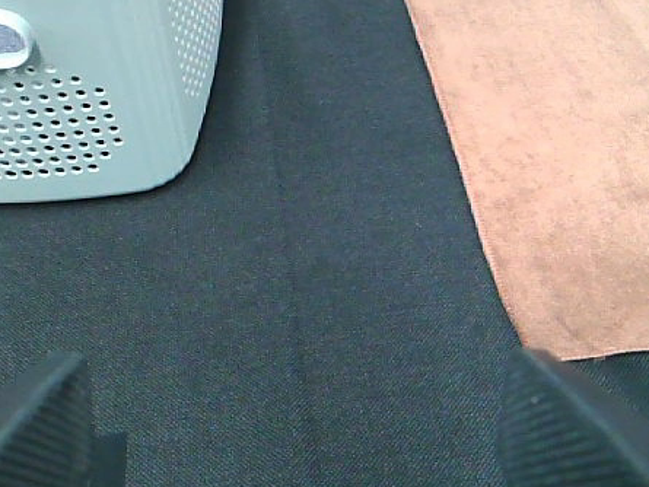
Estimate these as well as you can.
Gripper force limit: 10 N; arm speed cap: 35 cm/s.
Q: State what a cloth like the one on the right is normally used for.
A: wiping or drying things
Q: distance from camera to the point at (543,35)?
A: roughly 56.1 cm
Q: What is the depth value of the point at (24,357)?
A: roughly 40.1 cm
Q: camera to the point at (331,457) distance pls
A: roughly 36.4 cm
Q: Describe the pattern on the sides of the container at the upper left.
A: rows of small round holes
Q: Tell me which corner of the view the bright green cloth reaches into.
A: The cloth is not bright green but orange-peach, and it reaches into the upper right corner.
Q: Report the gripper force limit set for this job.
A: 10 N
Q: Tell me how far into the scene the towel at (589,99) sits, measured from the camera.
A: roughly 51.6 cm
